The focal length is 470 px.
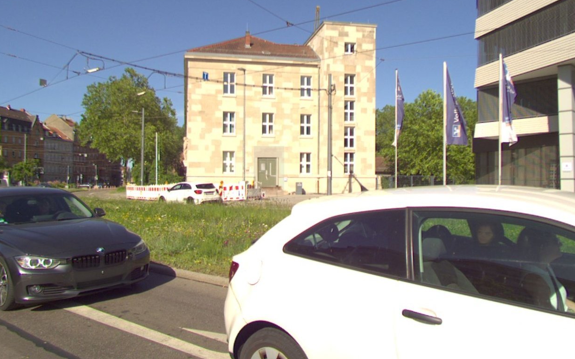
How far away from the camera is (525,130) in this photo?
108 feet

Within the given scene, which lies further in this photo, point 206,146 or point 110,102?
point 110,102

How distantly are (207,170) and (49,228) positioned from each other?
1414 inches

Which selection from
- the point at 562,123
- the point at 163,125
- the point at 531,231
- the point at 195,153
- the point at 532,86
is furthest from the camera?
the point at 163,125

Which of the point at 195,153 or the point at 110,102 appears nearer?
the point at 195,153

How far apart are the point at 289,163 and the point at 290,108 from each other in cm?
497

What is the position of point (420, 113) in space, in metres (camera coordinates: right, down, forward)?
(18.98, -9.29, 68.02)

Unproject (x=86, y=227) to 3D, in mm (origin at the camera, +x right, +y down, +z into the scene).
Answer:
(-2552, 590, 5769)

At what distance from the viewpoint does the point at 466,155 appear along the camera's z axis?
64815mm

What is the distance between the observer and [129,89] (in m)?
63.6

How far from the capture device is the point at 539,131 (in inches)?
1269

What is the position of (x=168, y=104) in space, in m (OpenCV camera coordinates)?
(-17.82, -10.90, 68.57)

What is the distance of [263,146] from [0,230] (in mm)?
37241

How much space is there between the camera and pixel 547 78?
105 ft

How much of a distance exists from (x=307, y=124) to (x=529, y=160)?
1936cm

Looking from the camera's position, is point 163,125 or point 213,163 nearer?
point 213,163

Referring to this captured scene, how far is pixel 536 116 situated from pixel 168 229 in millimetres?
29562

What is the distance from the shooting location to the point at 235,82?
138 ft

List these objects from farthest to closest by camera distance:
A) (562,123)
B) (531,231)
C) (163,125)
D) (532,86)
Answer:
1. (163,125)
2. (532,86)
3. (562,123)
4. (531,231)

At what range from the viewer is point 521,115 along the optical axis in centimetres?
3329

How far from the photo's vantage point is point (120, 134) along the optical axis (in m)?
60.4

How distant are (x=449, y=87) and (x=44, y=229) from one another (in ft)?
70.7

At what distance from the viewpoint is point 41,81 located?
20424mm
